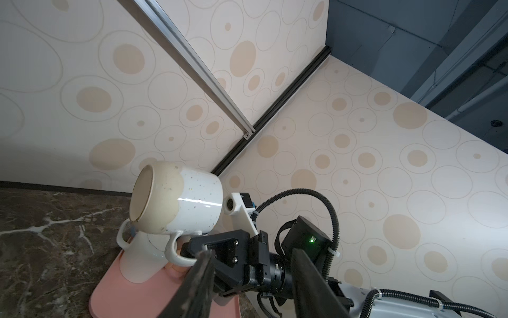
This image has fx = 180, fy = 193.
What are the camera-frame x, y, z coordinates of the mug, in meters? The axes are x right, y down, z forward.
Answer: (-0.086, 0.049, 0.210)
camera frame (x right, y down, z forward): where is the white cup relative to the fingertip point, in meters?
Answer: (-0.229, 0.147, 0.272)
